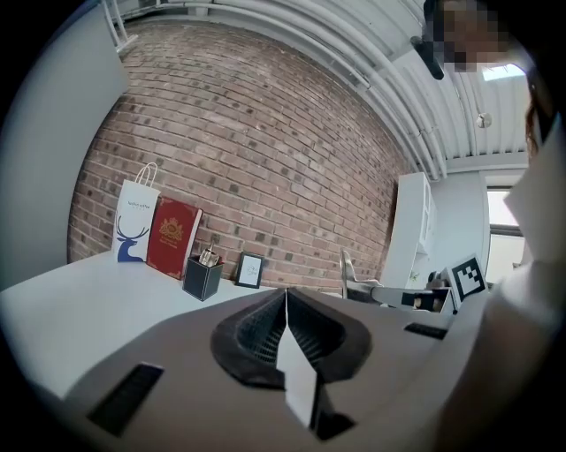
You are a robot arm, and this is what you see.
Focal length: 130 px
Question: From where this photo was taken, how far away is the plate located at [344, 268]? [cm]
Answer: 24.3

Question: How far into the scene is the spot at pixel [303, 270], counting from the camera? [cm]
Answer: 71.2

Question: what depth is the spot at pixel [245, 267] at
[cm]
Answer: 55.8

Question: Compute the norm of the vector from the spot at pixel [305, 280] to the plate located at [344, 268]. [cm]
Answer: 53.0

Question: Is the spot at pixel [348, 273] more than 9.7 cm from where the picture was taken? (Y/N)
Answer: Y

Question: What depth does the camera see the spot at pixel [383, 221] at? [cm]
Answer: 101.5

